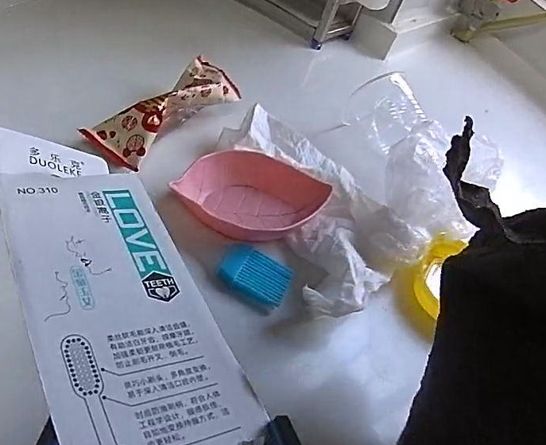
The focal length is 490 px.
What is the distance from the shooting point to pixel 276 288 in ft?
0.88

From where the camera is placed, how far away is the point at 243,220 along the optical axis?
0.30 metres

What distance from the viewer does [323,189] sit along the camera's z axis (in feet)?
1.02

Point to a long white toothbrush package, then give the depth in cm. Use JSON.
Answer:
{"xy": [106, 279], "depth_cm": 13.4}

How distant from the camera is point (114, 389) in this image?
11.1 cm

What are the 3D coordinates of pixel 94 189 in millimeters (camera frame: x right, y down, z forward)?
(-60, -12, 157)

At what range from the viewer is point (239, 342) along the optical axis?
244 millimetres

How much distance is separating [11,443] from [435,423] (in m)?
0.18

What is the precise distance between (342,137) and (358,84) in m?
0.11

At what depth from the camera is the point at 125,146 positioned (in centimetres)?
28.9

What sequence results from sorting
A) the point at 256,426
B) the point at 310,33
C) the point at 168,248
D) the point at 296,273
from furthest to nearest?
1. the point at 310,33
2. the point at 296,273
3. the point at 168,248
4. the point at 256,426

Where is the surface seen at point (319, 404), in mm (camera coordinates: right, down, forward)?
(26, 91, 237)

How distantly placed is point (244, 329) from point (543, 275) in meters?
0.15

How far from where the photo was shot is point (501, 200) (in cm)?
44.3

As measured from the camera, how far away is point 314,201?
12.25 inches

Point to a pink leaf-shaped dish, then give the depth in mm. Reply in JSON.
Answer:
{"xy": [249, 191], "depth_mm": 313}

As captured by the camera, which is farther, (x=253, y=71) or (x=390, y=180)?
(x=253, y=71)

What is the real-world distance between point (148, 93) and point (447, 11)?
0.56m
